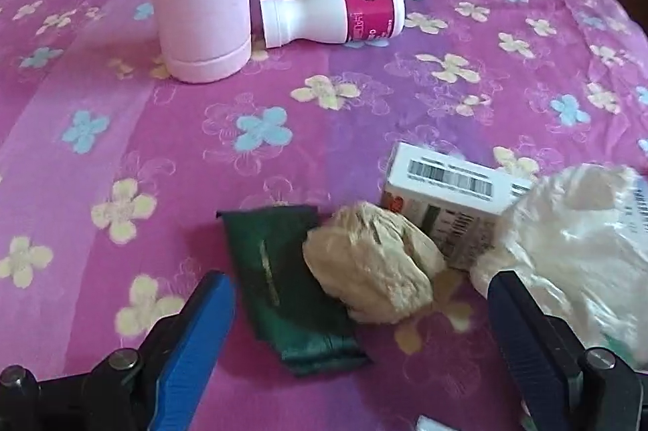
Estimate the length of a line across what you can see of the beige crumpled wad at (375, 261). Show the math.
True size ≈ 4.2 cm
Edges: (338, 299), (411, 225)
Size in the image = √((411 - 338)² + (299 - 225)²) = 104 px
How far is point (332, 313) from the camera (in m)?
0.160
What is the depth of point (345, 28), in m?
0.296
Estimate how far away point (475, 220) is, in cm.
17.0
